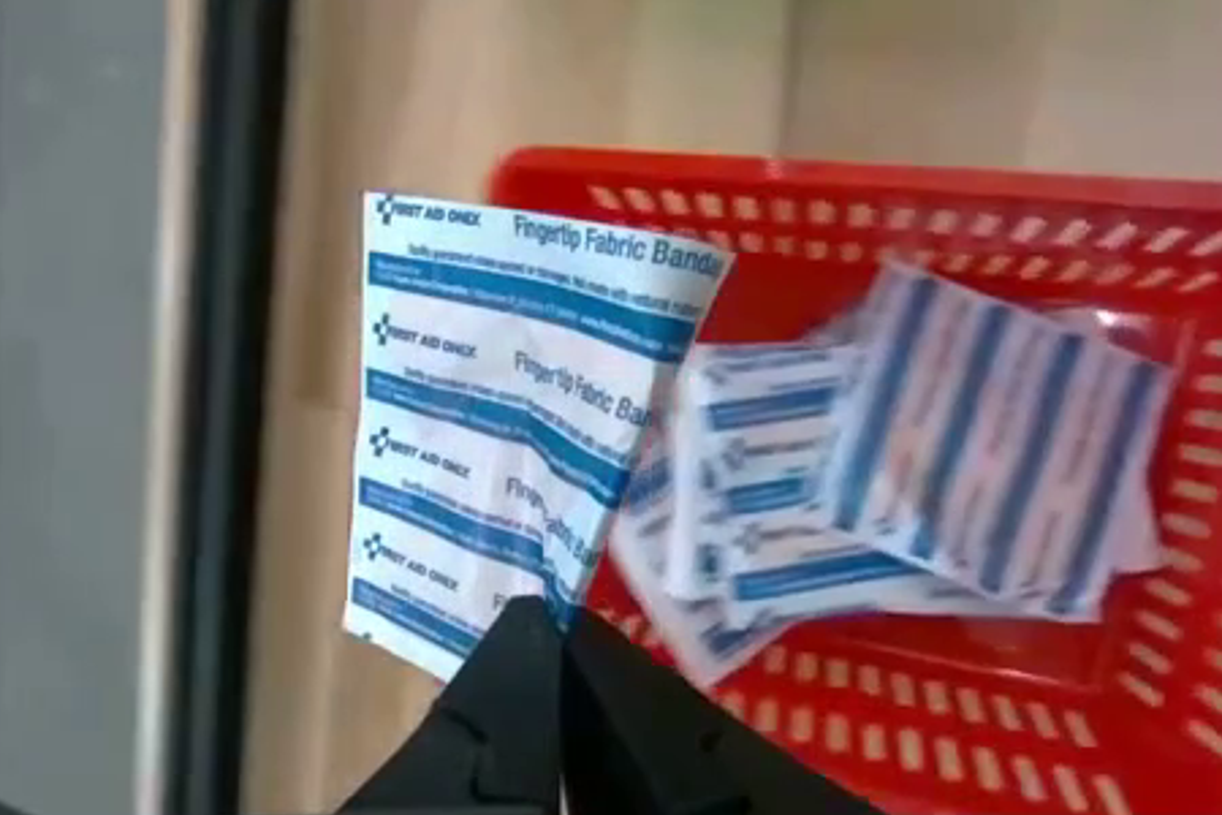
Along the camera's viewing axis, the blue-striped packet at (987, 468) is 17.1 cm out.
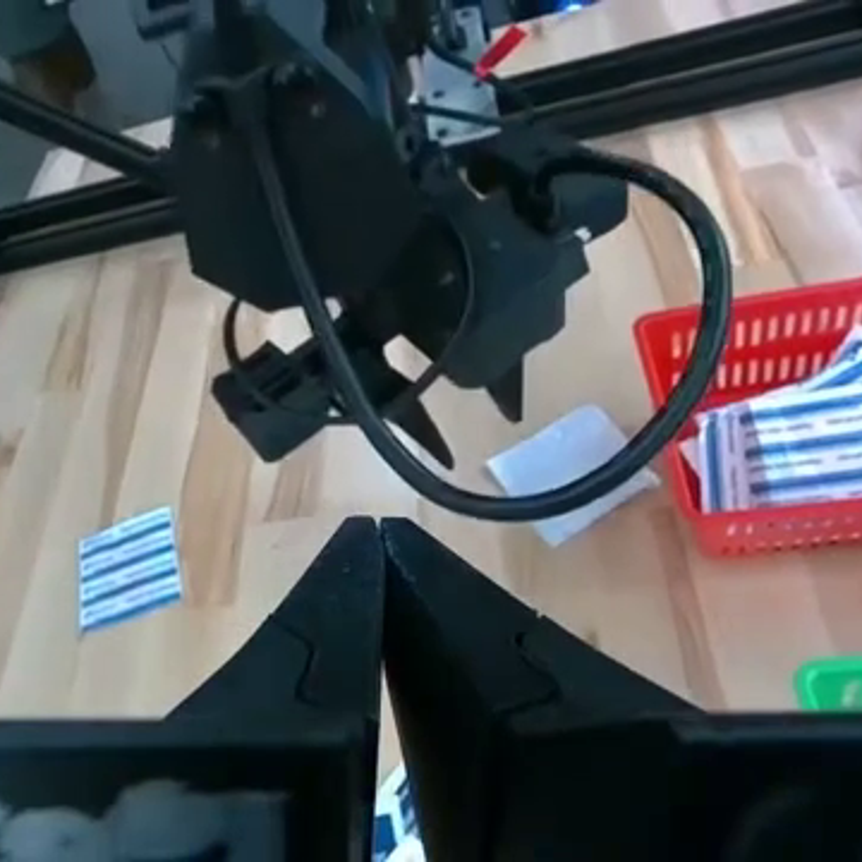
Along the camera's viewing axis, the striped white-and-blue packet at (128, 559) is 44.7 cm out.
